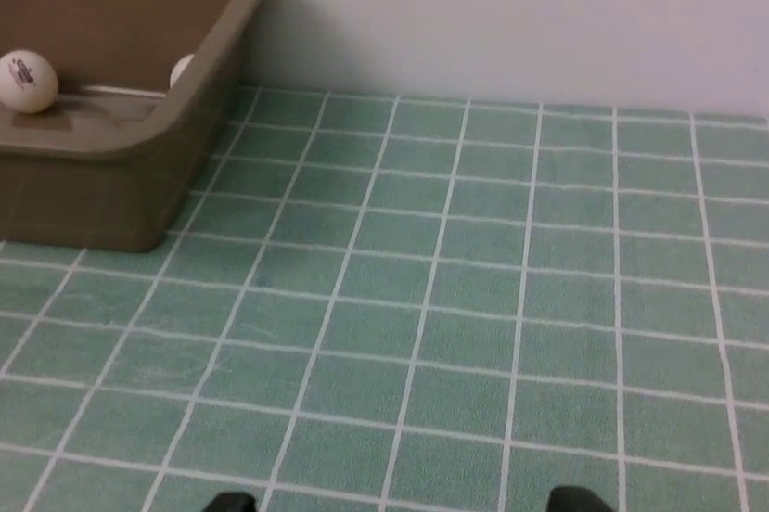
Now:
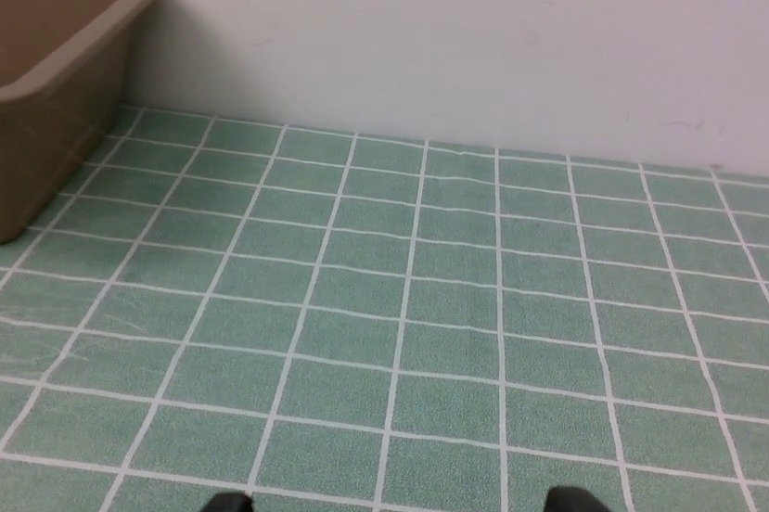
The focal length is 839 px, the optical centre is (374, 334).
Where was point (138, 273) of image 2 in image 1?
[268, 276]
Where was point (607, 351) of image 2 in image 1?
[728, 346]
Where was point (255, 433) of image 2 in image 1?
[385, 445]
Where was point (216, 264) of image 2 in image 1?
[339, 264]
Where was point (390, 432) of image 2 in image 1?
[510, 443]
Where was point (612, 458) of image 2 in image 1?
[731, 468]
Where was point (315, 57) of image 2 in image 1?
[426, 28]
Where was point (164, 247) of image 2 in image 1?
[290, 246]
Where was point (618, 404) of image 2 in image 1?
[738, 408]
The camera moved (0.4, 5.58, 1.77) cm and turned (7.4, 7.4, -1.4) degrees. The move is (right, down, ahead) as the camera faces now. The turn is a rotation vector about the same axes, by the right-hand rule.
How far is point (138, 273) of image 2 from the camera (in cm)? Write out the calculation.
In image 1: (268, 276)
Lens distortion: small
Corrected for the turn = (268, 276) rotated by (-7.4, -7.4, 1.4) degrees = (156, 381)
Parallax in y = 381 - 273 = 108 px
Pixels from centre = 381 - 334 = 47 px
Depth = (focal length * move down - pixels from centre * move ahead) / parallax = (839 * 5.58 - 47 * 1.77) / 108 = (4681.62 - 83.19) / 108 = 4598.43 / 108 = 42.6 cm
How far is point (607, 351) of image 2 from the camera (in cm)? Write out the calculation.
In image 1: (728, 346)
Lens distortion: small
Corrected for the turn = (728, 346) rotated by (-7.4, -7.4, 1.4) degrees = (608, 459)
Parallax in y = 459 - 351 = 108 px
Pixels from centre = 459 - 334 = 125 px
Depth = (focal length * move down - pixels from centre * move ahead) / parallax = (839 * 5.58 - 125 * 1.77) / 108 = (4681.62 - 221.25) / 108 = 4460.37 / 108 = 41.3 cm
